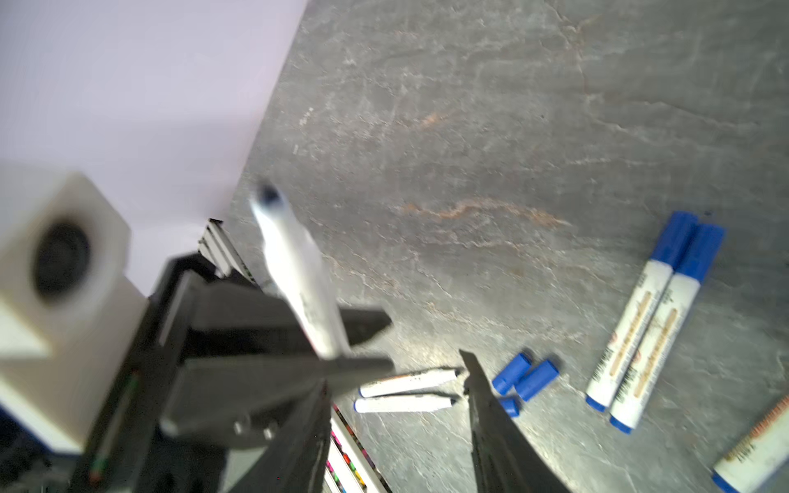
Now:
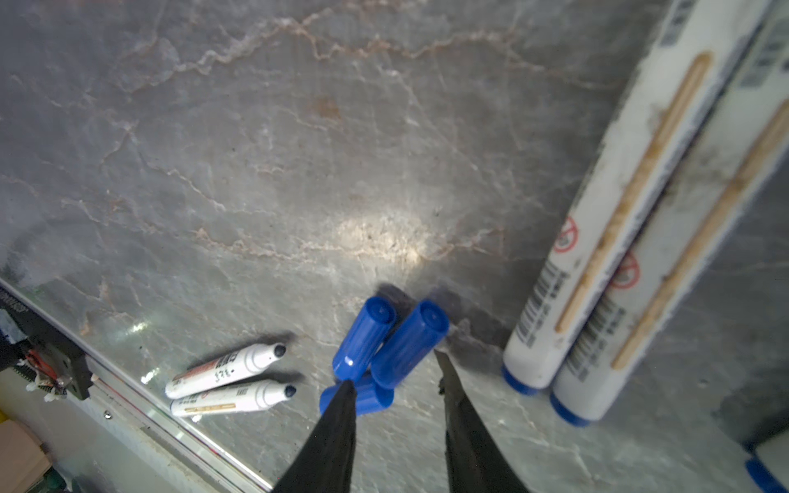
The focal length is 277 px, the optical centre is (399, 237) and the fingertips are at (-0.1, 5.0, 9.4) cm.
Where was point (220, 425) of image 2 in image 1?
[372, 431]
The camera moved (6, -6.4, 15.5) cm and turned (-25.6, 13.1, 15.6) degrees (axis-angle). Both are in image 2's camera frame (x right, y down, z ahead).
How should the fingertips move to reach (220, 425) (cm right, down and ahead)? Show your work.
Same point in image 1: (372, 431)
Lens distortion: small
Corrected for the turn = (372, 431) rotated by (25.6, -13.1, -15.6) degrees = (347, 294)
Shift in y = 294 - 425 = -131 px
Pixels from centre = 294 - 237 = 57 px
Depth = (focal length * move down - pixels from centre * move ahead) / shift = (277 * (-6.4) - 57 * 15.5) / (-131) = (-1772.8 - 883.5) / (-131) = -2656.3 / (-131) = 20.3 cm
Right of the camera ~ -13.2 cm
Down from the camera ~ 13.0 cm
From the fingertips = (right, down, depth) - fingertips = (-13.2, 13.0, 20.3) - (-0.1, 5.0, 9.4) = (-13.1, 8.0, 10.9) cm
If I closed now, would that point be between the fingertips? no
